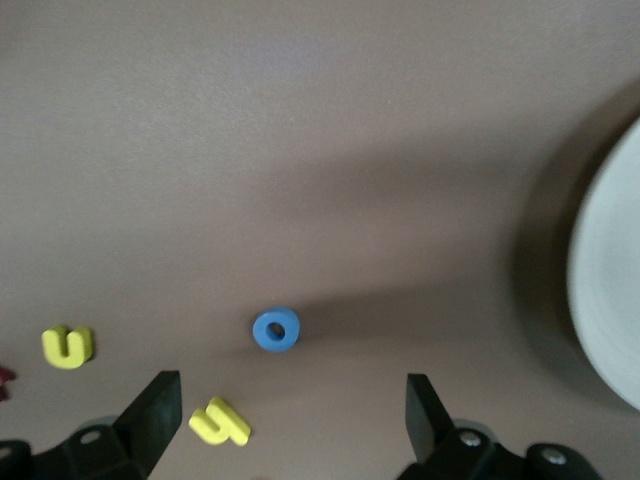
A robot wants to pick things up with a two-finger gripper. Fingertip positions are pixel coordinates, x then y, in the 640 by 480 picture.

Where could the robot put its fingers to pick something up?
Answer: [[238, 313], [317, 339]]

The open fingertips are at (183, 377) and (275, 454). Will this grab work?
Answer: Yes

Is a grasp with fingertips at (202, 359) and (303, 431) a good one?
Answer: No

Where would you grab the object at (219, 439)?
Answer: [[196, 442], [247, 404]]

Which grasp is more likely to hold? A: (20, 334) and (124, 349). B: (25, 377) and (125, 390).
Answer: A

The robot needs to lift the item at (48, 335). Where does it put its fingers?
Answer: [[36, 341], [108, 343]]

